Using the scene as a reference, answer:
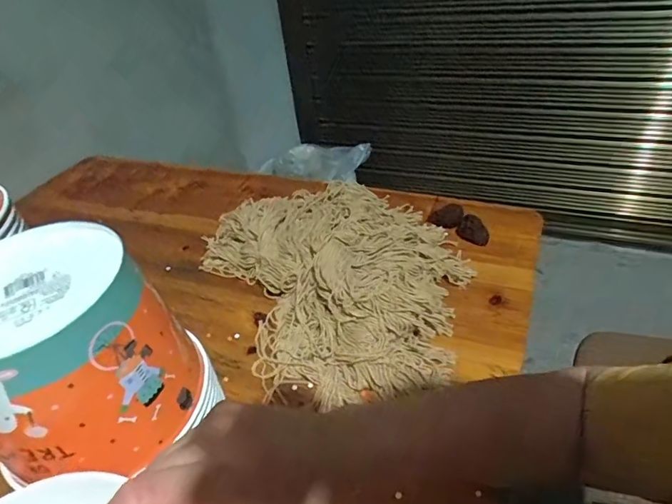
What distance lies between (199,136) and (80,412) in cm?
133.3

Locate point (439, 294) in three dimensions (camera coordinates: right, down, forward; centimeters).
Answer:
(11.6, 4.8, 51.4)

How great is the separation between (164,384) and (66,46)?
1.365 metres

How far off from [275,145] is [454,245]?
3.084 feet

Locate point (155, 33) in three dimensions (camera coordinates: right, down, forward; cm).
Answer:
(-48.7, -58.9, 122.7)

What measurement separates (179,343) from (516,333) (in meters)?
0.329

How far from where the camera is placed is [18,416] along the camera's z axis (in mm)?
270

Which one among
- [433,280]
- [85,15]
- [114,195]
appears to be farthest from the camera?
[85,15]

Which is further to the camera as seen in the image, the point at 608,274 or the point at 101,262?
the point at 608,274

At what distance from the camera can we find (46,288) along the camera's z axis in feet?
0.992

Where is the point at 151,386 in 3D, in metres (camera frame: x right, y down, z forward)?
(-0.128, 0.094, 0.317)

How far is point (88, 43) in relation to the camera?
1.301 metres

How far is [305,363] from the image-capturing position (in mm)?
456

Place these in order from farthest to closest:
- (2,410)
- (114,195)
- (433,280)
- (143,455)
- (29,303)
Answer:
(114,195), (433,280), (143,455), (29,303), (2,410)

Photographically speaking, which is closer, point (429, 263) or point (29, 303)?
point (29, 303)

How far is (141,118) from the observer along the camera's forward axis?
147.5 centimetres

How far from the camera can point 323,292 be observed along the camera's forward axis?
0.487m

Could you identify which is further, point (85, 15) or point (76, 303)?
point (85, 15)

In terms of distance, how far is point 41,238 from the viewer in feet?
1.119

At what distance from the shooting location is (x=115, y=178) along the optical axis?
33.21 inches

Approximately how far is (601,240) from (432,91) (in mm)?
795

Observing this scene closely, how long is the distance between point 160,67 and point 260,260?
3.320 ft

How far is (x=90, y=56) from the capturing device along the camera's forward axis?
133.4 cm
